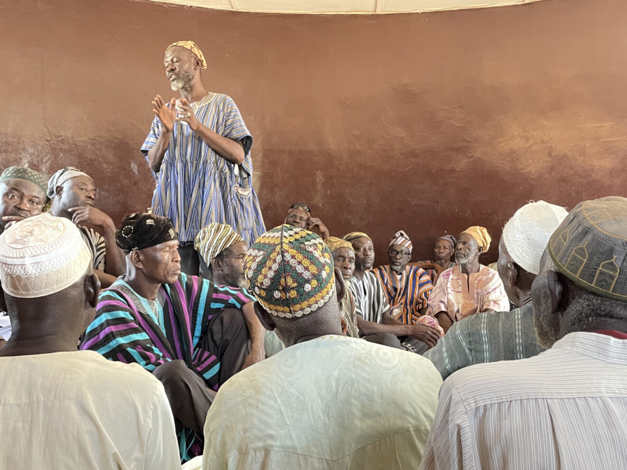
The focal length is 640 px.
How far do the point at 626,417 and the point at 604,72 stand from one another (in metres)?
7.19

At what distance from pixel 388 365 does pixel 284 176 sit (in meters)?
6.45

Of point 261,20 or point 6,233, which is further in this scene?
point 261,20

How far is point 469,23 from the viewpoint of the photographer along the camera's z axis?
7.71m

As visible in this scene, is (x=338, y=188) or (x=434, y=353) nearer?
(x=434, y=353)

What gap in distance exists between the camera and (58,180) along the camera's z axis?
201 inches

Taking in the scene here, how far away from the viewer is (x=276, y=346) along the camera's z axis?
373cm

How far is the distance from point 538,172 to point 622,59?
4.84 ft

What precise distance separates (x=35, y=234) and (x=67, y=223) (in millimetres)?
108

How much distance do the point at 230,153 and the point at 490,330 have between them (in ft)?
10.8

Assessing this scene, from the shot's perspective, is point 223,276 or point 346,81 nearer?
point 223,276

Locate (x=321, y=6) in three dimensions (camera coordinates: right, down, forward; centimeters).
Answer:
(10, -264, 764)

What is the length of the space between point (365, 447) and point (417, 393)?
0.18 meters

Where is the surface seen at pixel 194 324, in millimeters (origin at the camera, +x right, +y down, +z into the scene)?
(-630, 480, 3388)

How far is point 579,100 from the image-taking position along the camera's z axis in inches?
291

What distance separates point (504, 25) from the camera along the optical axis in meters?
7.64

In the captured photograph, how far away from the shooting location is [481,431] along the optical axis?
103 cm

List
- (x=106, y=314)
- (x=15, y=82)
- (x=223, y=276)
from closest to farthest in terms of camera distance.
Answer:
(x=106, y=314) < (x=223, y=276) < (x=15, y=82)

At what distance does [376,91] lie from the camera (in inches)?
308

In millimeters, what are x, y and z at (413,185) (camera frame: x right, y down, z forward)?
(1227, -599, 7892)

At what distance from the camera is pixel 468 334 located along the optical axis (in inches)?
80.2

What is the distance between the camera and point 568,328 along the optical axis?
1.24 metres

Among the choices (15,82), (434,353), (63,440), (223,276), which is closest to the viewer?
(63,440)
